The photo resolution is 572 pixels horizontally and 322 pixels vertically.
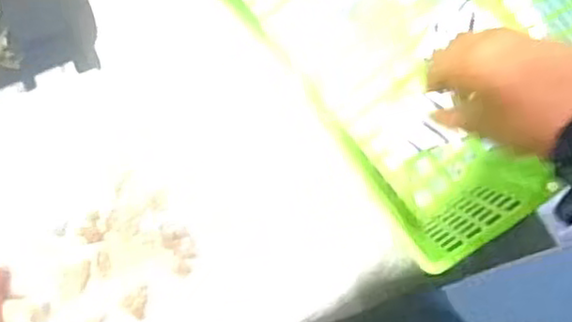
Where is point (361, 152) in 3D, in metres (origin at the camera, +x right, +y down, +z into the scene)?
(0.063, -0.009, 0.592)

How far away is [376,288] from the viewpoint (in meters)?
0.598

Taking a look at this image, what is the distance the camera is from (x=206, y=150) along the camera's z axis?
0.625 meters

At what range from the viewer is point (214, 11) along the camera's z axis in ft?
2.005

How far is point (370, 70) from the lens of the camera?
594mm

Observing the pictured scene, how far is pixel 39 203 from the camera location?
586 mm

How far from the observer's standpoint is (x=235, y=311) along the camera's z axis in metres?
0.629

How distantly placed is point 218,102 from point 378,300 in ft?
0.747

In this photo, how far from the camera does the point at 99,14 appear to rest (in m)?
0.607

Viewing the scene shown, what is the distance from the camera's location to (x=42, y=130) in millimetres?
593

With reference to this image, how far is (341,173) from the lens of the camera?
0.630 metres

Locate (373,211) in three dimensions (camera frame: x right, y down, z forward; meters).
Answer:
(0.075, 0.044, 0.616)

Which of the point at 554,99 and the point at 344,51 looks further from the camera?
the point at 344,51

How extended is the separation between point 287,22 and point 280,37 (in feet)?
0.049

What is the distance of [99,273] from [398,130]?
29.3cm

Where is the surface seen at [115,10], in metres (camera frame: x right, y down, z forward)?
(-0.164, -0.144, 0.607)

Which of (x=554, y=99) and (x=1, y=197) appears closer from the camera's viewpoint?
(x=554, y=99)

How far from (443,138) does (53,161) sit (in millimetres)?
349

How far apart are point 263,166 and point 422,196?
14.6 cm

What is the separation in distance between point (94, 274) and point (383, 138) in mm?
284

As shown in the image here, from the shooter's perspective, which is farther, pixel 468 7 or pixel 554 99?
pixel 468 7
